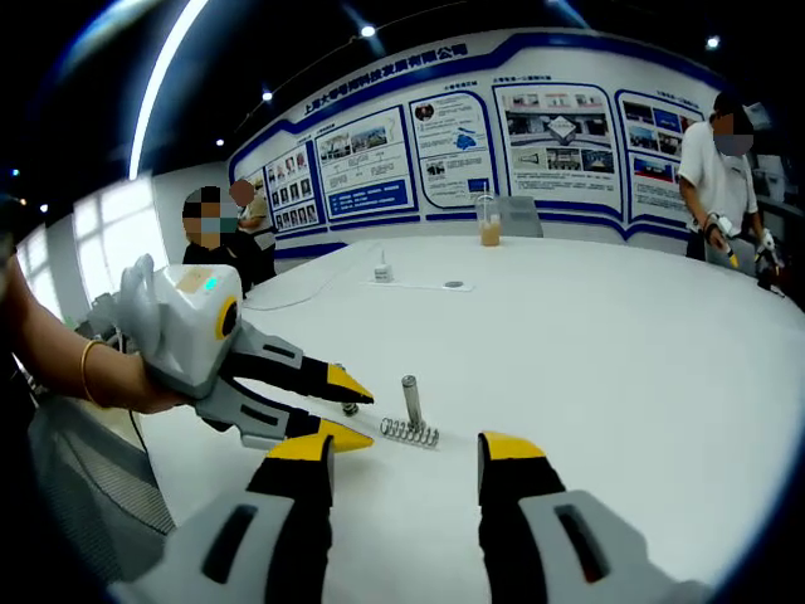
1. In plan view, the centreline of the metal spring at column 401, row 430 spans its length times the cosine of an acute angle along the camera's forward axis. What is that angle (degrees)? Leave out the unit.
63
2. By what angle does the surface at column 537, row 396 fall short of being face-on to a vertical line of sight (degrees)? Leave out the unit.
0
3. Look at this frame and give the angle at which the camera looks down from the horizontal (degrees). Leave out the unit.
22
